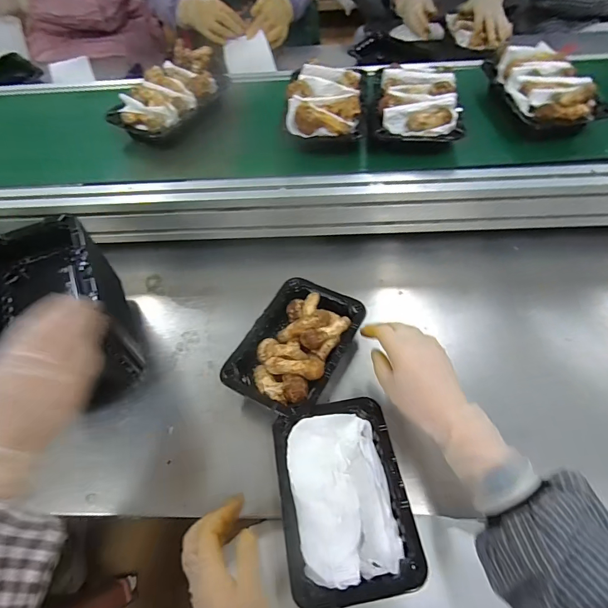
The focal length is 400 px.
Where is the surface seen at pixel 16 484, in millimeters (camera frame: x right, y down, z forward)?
(-233, 146, 320)

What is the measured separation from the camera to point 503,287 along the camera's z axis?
2.172 feet

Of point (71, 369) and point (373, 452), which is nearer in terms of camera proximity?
point (71, 369)

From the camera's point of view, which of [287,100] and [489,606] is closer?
[489,606]

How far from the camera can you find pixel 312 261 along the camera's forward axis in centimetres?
71.1

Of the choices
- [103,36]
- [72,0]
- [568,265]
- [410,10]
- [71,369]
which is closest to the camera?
[71,369]

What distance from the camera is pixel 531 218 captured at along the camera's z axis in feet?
2.02

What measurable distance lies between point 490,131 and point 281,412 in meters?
0.54

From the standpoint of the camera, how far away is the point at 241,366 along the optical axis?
20.46 inches

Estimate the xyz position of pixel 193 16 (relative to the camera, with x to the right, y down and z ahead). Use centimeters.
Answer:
(-28.7, -74.6, 102.5)

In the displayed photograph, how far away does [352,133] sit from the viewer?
574 mm

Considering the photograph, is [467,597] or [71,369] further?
[467,597]

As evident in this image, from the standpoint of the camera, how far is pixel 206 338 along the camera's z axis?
0.57 meters

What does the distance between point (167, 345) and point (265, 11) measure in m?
0.91

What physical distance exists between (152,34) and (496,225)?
4.589ft

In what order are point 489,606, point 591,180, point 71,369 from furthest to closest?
point 591,180, point 489,606, point 71,369

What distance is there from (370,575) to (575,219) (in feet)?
1.91

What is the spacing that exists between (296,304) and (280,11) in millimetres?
883

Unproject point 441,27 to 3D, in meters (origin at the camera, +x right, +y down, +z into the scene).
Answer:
(0.369, -0.744, 1.062)

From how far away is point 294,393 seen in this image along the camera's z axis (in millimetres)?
468

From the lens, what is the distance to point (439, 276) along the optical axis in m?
0.69

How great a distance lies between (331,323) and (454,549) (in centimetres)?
28.8

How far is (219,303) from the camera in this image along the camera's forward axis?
1.999 feet
